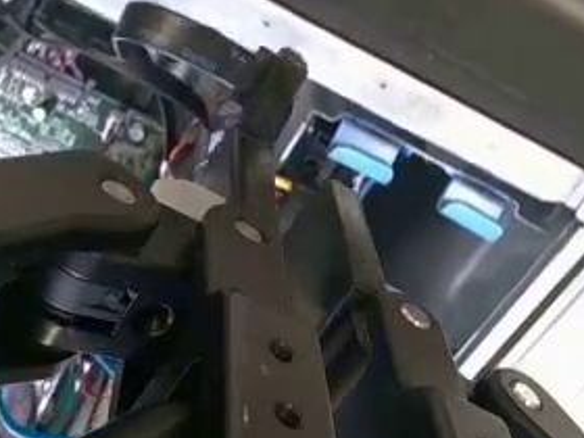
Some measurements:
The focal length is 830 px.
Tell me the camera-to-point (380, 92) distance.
Around 181 mm.
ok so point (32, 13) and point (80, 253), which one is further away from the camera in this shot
Point (32, 13).
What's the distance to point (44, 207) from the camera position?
Around 99 mm.
